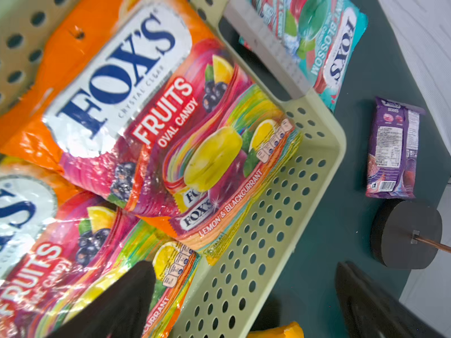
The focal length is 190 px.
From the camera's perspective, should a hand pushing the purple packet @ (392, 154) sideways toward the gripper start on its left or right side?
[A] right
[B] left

A

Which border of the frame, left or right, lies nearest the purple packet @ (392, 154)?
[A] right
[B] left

A

